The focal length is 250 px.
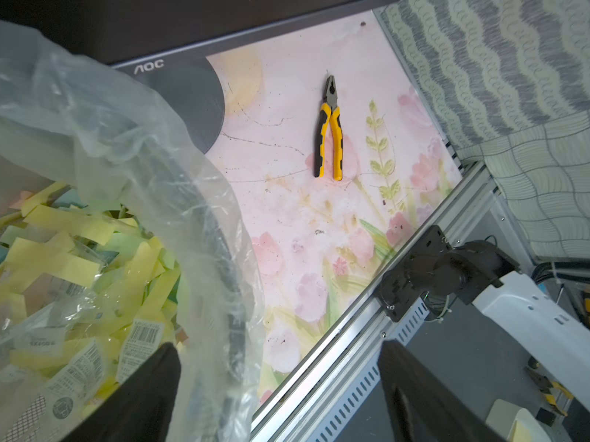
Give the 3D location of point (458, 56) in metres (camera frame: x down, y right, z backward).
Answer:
(-0.314, 0.331, -0.517)

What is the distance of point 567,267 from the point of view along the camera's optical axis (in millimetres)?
604

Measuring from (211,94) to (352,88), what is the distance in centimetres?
26.7

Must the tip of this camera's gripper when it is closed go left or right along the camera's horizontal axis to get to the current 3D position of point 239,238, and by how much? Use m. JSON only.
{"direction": "left", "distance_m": 0.021}

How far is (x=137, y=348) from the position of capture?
0.189m

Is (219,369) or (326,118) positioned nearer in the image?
(219,369)

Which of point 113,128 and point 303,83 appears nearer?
point 113,128

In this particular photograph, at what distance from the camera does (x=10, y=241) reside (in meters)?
0.211

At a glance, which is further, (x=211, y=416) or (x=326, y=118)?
(x=326, y=118)

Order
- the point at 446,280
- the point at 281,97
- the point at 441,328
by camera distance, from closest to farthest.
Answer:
the point at 446,280 → the point at 281,97 → the point at 441,328

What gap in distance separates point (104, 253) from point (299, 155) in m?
0.311

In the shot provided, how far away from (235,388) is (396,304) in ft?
1.381

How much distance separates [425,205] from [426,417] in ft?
1.710

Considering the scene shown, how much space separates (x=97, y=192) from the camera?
15.8 centimetres

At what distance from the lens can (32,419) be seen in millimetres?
182

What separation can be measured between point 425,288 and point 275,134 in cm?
35.4

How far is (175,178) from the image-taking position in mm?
103

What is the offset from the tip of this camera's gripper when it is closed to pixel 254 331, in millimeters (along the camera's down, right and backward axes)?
(1, -14, -23)

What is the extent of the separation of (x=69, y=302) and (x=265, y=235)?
252mm

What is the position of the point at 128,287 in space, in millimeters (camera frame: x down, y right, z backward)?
(54, -144, -207)

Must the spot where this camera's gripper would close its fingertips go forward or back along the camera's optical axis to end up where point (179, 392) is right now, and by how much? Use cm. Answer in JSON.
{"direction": "forward", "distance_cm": 5.7}

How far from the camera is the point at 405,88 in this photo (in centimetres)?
52.8

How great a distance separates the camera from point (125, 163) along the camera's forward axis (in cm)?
10.6

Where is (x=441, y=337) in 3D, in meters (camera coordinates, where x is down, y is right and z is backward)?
(0.218, 0.292, -0.522)

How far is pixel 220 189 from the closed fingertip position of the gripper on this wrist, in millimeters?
69

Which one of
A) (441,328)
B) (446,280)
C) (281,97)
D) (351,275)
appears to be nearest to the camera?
(446,280)

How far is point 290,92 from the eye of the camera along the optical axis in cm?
42.7
